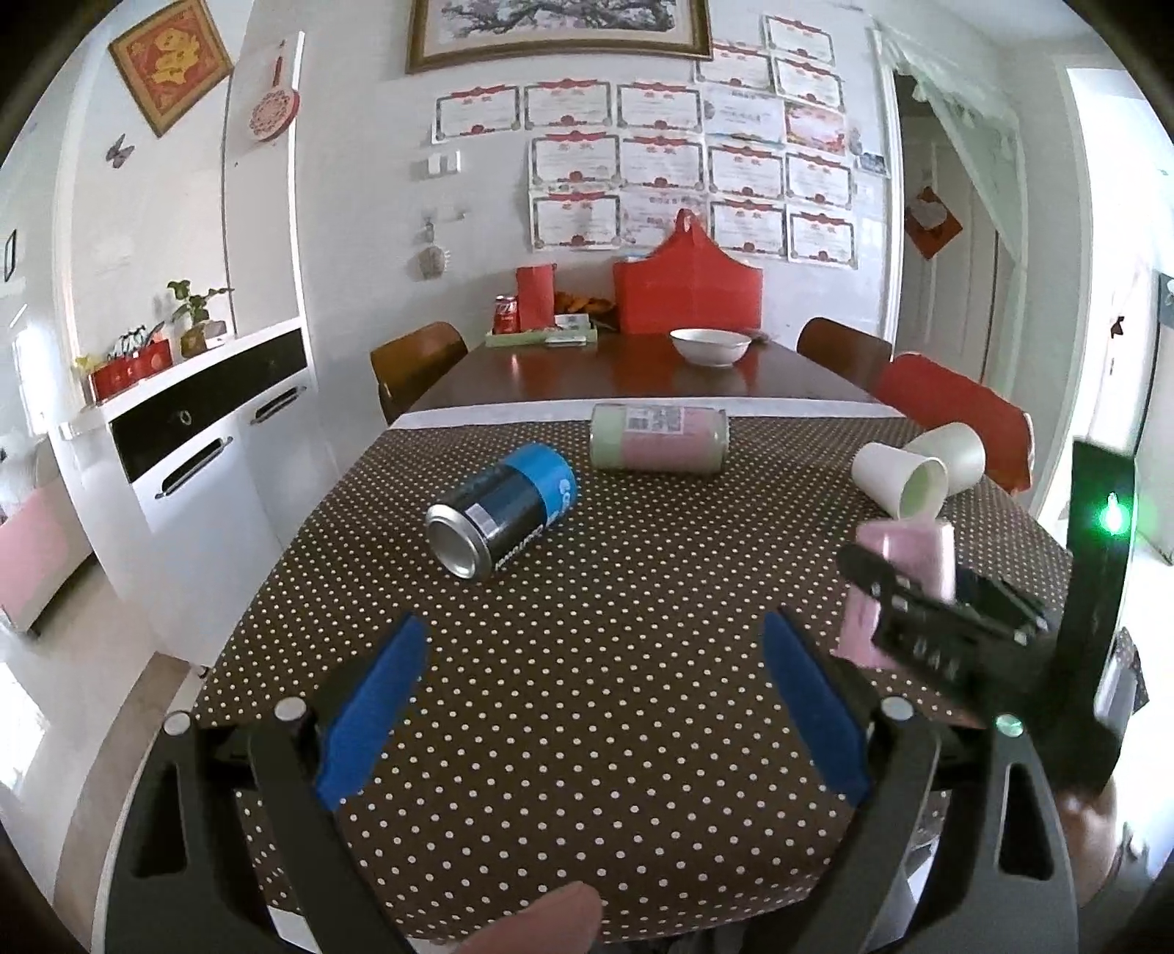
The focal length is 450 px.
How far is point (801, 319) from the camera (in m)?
1.385
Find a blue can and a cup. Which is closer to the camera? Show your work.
Blue can: pixel (491, 518), depth ≈ 30.6 cm
Cup: pixel (910, 485), depth ≈ 36.2 cm
Comparison: 30.6 < 36.2
Closer: blue can
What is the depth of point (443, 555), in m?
0.323
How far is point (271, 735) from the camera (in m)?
0.057
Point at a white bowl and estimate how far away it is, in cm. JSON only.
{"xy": [703, 346], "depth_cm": 85.4}
